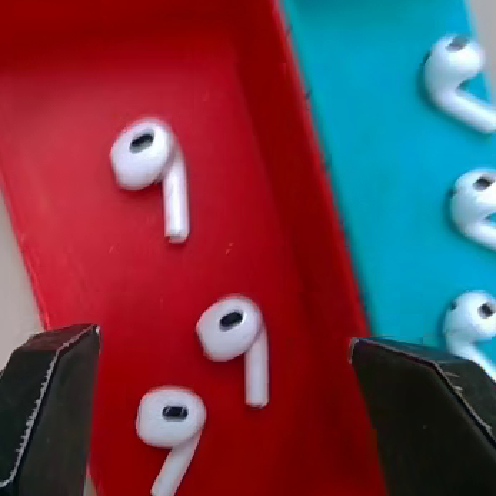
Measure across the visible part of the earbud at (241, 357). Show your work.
Actual span ≈ 3.0 cm
Edges: (220, 300), (260, 406)
Apparent span = √((260 − 220)² + (406 − 300)²) = 113 px
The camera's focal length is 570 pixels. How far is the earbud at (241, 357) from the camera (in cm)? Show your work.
Depth = focal length × actual span / apparent span = 570 × 3.0 / 113 = 15.1 cm
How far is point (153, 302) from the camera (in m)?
0.149
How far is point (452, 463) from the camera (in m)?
0.071
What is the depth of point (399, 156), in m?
0.158
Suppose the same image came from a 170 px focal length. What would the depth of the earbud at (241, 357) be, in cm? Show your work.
Depth = focal length × actual span / apparent span = 170 × 3.0 / 113 = 4.5 cm
